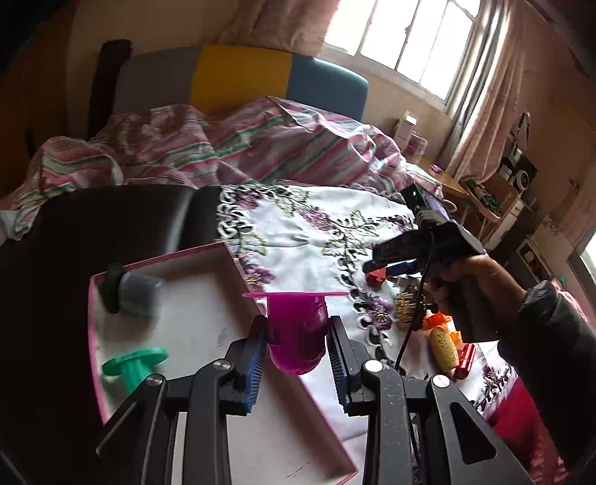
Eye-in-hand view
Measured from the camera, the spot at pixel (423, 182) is 615 mm away.
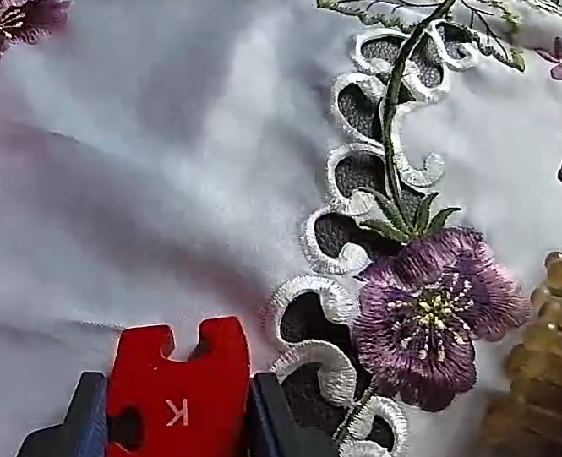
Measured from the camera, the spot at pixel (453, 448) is 126 mm away.
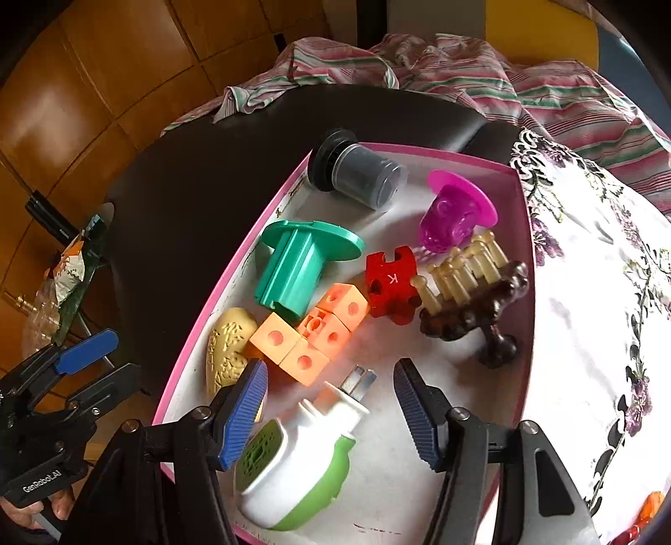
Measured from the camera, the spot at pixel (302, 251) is 149 mm away.
